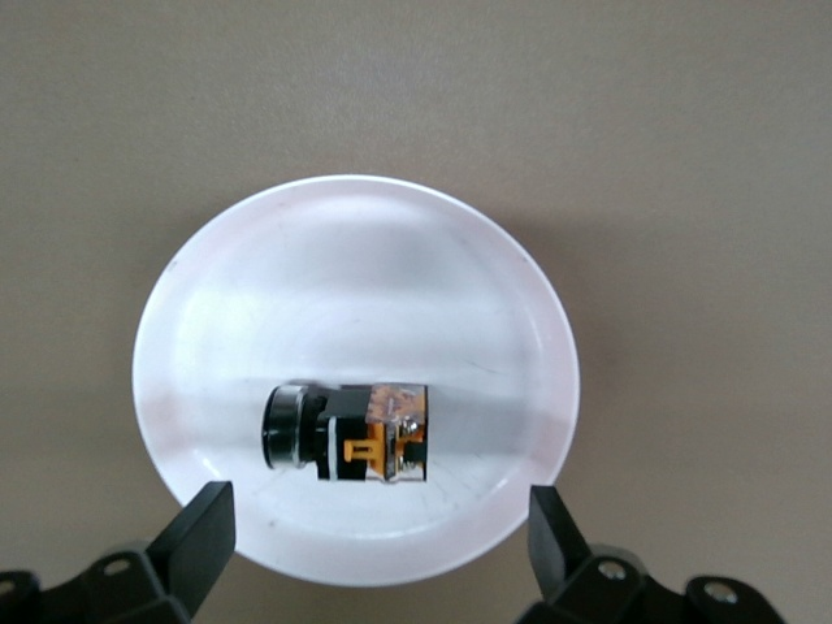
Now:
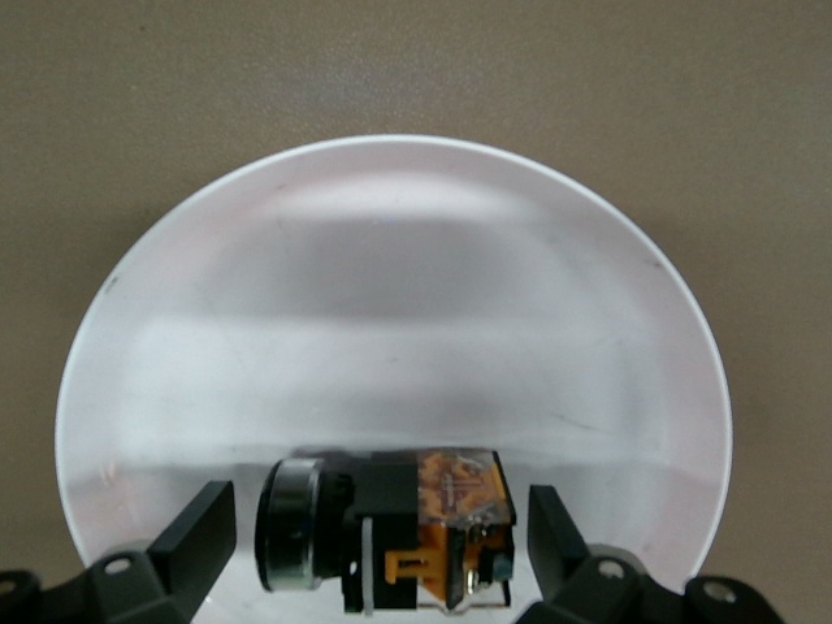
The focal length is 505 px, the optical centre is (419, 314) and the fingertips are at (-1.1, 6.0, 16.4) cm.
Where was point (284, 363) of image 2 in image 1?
[282, 321]
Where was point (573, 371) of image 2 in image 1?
[480, 331]
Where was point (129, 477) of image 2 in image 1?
[177, 397]
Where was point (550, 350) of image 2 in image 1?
[464, 316]
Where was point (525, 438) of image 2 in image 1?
[447, 377]
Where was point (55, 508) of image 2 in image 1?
[131, 416]
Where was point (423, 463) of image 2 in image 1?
[375, 391]
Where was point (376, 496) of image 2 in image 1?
[339, 405]
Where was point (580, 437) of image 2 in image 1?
[485, 377]
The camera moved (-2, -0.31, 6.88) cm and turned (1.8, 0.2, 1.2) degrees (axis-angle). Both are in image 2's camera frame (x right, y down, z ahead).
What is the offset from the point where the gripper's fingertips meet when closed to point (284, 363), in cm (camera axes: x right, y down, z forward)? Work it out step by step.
Match in image 1: (282, 321)
Lens distortion: small
Corrected for the turn = (282, 321) rotated by (-1.8, -0.2, -1.2) degrees = (280, 340)
Shift in y = 340 − 363 = -23 px
Pixels from centre = 340 − 314 = 26 px
Depth = (focal length × move down − pixels from centre × move ahead) / shift = (505 × (-0.31) − 26 × 6.88) / (-23) = (-156.55 − 178.88) / (-23) = -335.43 / (-23) = 14.6 cm
Right of the camera = (x − centre x) × depth / focal length = (284 − 419) × 14.6 / 505 = -3.9 cm
Down from the camera = (y − centre y) × depth / focal length = (363 − 314) × 14.6 / 505 = 1.4 cm
Offset = (right, down, depth) − fingertips = (-3.9, 1.4, 14.6) − (-1.1, 6.0, 16.4) = (-2.8, -4.6, -1.8) cm
If I closed now, would that point be between the fingertips? no
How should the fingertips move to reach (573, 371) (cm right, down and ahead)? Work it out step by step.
Match in image 1: (480, 331)
Lens distortion: small
Corrected for the turn = (480, 331) rotated by (-1.8, -0.2, -1.2) degrees = (479, 346)
Shift in x = 479 − 573 = -94 px
Pixels from centre = 479 − 419 = 60 px
Depth = (focal length × move right − pixels from centre × move ahead) / shift = (505 × (-2) − 60 × 6.88) / (-94) = (-1010 − 412.8) / (-94) = -1422.8 / (-94) = 15.1 cm
Right of the camera = (x − centre x) × depth / focal length = (573 − 419) × 15.1 / 505 = 4.6 cm
Down from the camera = (y − centre y) × depth / focal length = (371 − 314) × 15.1 / 505 = 1.7 cm
Offset = (right, down, depth) − fingertips = (4.6, 1.7, 15.1) − (-1.1, 6.0, 16.4) = (5.7, -4.3, -1.3) cm
If I closed now, would that point be between the fingertips? no
